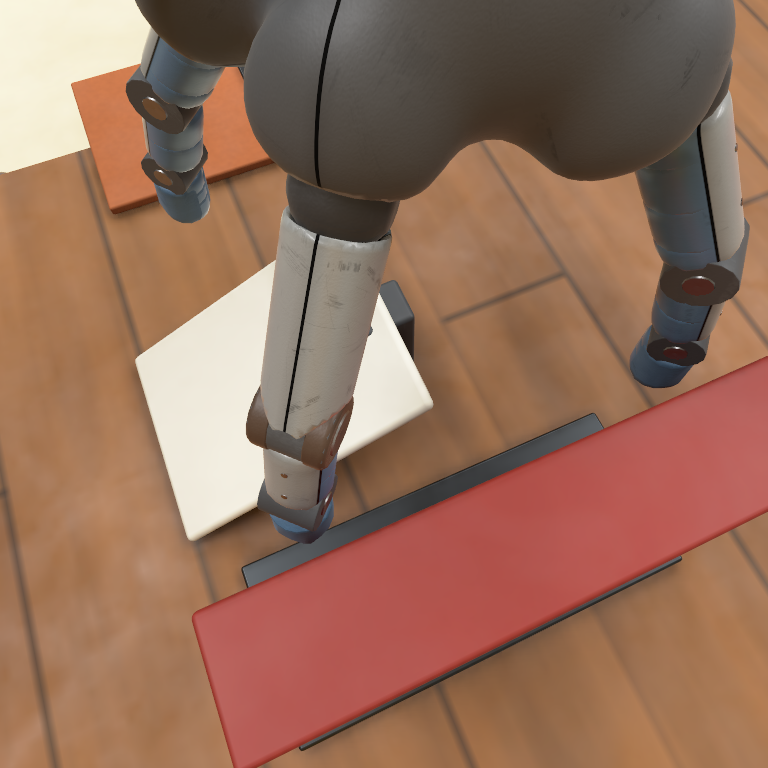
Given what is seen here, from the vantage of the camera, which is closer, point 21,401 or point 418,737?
point 418,737

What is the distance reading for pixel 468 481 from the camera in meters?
0.33

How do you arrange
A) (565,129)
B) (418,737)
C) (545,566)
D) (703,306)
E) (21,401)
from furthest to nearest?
(21,401) → (418,737) → (703,306) → (545,566) → (565,129)

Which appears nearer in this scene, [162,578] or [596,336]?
[162,578]

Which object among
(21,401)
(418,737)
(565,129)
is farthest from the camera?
(21,401)

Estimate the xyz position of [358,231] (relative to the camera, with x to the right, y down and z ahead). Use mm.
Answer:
(-5, -30, 107)

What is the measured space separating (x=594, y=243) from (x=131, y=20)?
1828 millimetres

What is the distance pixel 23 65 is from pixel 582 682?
6.640 feet

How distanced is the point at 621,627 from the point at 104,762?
291mm

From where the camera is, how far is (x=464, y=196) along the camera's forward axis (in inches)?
16.63

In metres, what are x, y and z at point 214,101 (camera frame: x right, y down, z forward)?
(-0.139, -0.231, 0.445)

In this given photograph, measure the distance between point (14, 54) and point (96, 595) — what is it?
1898 millimetres

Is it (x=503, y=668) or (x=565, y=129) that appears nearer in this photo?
(x=565, y=129)

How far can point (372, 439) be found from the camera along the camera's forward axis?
28.7 cm

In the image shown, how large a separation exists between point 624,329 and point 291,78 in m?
0.35

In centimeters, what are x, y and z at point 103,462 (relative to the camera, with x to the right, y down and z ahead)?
(-17.7, 5.0, 34.4)

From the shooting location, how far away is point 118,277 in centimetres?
39.3

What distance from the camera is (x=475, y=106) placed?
8.7 centimetres

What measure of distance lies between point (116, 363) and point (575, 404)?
1.016ft

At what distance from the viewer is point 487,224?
1.355 feet

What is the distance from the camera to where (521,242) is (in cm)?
40.7

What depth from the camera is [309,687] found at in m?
0.14

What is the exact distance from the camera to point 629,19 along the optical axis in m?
0.08
